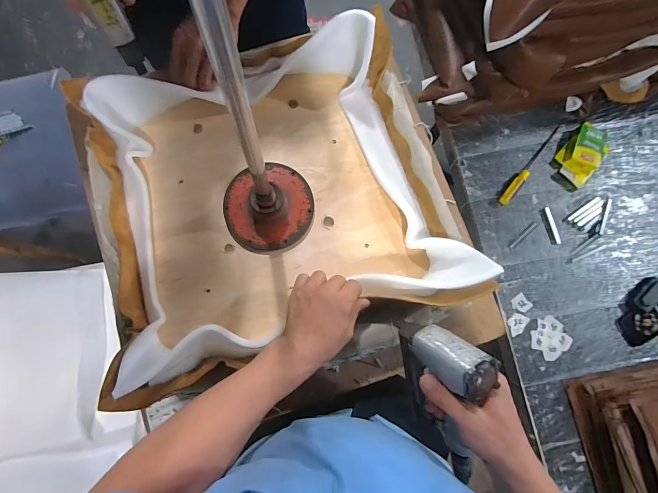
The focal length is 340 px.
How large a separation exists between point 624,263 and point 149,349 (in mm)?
1156

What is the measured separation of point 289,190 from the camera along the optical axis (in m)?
0.56

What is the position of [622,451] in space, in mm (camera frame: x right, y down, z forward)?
(608, 429, 732)

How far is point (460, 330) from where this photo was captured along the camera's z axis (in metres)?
0.60

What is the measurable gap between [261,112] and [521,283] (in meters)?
0.78

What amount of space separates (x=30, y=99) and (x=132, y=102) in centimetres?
72.1

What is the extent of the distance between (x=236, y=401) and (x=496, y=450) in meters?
0.28

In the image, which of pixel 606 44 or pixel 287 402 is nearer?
pixel 287 402

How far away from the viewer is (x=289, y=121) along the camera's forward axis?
594mm

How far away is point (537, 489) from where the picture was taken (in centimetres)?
35.2

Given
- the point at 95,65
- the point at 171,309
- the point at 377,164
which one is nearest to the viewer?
the point at 171,309

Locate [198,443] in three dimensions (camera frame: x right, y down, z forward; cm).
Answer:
(-13.1, 19.6, 32.3)

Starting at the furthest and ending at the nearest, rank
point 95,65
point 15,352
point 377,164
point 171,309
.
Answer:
point 95,65 → point 15,352 → point 377,164 → point 171,309

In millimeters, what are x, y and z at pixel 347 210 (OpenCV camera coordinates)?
(28, -59, 575)

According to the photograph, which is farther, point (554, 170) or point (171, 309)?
point (554, 170)

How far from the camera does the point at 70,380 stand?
1.13 m

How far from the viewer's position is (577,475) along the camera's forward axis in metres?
0.83

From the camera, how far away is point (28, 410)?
3.433 feet

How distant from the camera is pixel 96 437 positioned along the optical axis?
973 millimetres

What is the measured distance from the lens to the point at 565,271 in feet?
3.09

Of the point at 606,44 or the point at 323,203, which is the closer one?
the point at 323,203

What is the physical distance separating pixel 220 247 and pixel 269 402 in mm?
269

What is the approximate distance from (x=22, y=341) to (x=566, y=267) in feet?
5.58
